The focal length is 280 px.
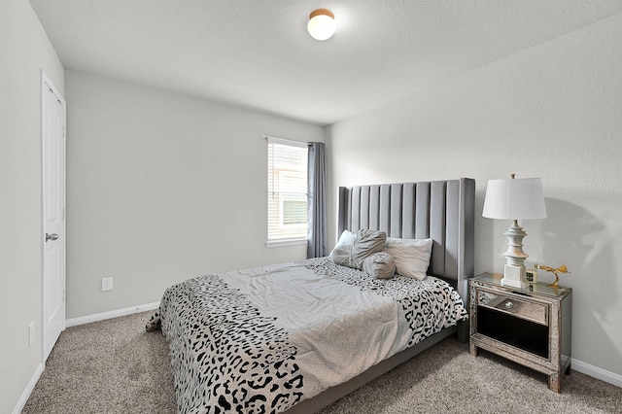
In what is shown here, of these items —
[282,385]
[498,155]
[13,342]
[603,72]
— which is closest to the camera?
[282,385]

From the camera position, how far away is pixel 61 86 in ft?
8.65

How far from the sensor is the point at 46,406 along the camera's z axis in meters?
1.68

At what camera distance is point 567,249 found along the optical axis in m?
2.15

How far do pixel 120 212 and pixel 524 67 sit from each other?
13.6ft

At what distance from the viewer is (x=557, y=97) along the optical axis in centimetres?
220

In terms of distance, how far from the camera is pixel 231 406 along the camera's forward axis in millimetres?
1207

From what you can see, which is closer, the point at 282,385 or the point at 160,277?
the point at 282,385

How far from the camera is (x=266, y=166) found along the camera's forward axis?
13.1 feet

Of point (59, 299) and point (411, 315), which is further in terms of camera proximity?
point (59, 299)

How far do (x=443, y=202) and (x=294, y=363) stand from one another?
83.3 inches

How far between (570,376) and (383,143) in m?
2.78

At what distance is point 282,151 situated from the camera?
164 inches

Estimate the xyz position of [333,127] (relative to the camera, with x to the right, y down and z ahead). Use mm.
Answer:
(364, -1263, 4402)

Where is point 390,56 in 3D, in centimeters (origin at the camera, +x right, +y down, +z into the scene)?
(71, -134, 246)

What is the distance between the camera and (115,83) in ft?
9.68

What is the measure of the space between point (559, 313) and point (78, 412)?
10.1 feet

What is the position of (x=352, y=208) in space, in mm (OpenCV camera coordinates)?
(564, 20, 3768)

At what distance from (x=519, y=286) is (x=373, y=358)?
1.28m

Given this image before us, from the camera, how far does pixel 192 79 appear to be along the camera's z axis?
291 cm

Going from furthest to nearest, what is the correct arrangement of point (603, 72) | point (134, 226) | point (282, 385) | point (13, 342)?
point (134, 226), point (603, 72), point (13, 342), point (282, 385)

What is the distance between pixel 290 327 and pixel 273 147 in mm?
2963

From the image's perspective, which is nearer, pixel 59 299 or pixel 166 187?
pixel 59 299
